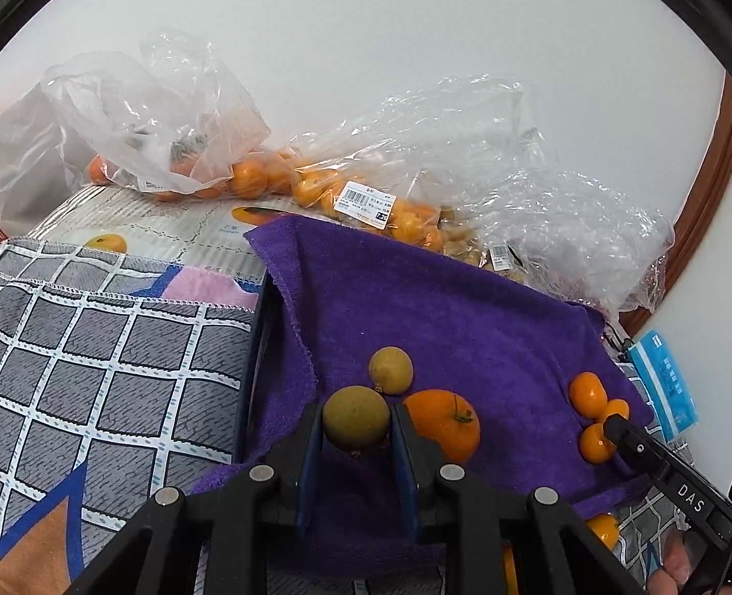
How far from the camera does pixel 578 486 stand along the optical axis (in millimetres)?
155

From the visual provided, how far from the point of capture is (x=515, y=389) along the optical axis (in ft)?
0.688

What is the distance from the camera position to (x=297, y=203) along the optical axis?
323mm

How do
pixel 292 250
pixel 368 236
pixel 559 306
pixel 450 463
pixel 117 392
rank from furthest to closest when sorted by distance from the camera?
1. pixel 559 306
2. pixel 368 236
3. pixel 292 250
4. pixel 117 392
5. pixel 450 463

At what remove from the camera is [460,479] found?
0.225 feet

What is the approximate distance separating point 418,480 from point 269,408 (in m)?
0.074

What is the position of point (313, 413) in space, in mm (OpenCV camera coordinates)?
(-18, 41, 105)

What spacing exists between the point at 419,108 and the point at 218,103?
20.0 cm

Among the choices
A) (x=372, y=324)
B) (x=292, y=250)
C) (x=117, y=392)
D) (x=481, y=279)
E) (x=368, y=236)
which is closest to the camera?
(x=117, y=392)

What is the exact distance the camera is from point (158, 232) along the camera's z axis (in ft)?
0.688

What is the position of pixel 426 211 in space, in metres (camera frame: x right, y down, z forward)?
(0.064, -0.092, 0.323)

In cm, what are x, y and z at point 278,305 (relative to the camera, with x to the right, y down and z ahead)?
(-4.5, 0.4, 15.7)

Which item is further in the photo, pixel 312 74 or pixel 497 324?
pixel 312 74

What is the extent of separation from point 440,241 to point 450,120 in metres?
0.137

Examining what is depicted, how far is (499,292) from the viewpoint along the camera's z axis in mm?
272

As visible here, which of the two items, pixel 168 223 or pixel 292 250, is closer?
pixel 292 250

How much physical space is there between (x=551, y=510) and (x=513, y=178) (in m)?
0.354

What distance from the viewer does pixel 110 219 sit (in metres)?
0.201

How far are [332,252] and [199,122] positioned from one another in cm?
13.7

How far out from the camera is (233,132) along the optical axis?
0.714 ft

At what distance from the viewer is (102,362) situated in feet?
0.386

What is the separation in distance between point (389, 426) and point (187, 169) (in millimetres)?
249

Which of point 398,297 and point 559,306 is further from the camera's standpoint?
point 559,306
